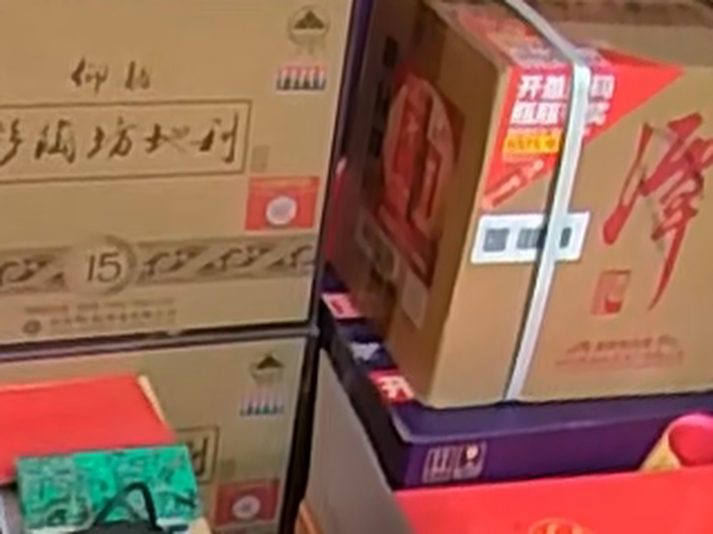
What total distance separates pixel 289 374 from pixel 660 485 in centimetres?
32.5

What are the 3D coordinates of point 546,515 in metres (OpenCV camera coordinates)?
(0.147, 0.193, 1.028)

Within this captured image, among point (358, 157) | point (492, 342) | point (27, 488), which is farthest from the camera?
point (358, 157)

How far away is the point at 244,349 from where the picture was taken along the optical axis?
3.689 feet

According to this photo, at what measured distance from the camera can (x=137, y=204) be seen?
1.01 meters

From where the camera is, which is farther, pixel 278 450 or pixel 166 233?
pixel 278 450

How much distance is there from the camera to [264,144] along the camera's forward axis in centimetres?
103.2

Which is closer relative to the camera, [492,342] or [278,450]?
[492,342]

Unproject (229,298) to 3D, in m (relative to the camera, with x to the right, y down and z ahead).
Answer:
(-0.107, 0.026, 1.094)

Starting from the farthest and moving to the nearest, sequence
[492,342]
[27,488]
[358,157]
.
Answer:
1. [358,157]
2. [492,342]
3. [27,488]

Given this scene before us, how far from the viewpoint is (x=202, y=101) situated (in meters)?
0.99

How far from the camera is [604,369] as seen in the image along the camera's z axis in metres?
1.06

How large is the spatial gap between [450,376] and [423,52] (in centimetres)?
25.1

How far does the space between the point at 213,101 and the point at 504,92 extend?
0.770 feet

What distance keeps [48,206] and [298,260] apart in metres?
0.22

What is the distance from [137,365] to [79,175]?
18.9cm

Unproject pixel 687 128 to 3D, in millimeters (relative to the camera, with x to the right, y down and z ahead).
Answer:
(236, -99, 947)

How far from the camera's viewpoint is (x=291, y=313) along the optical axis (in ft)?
3.68

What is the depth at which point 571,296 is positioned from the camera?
39.78 inches

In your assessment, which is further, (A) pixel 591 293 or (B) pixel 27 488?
(A) pixel 591 293

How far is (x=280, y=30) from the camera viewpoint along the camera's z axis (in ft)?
3.22

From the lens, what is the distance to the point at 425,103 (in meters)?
1.00

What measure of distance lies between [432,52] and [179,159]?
8.33 inches
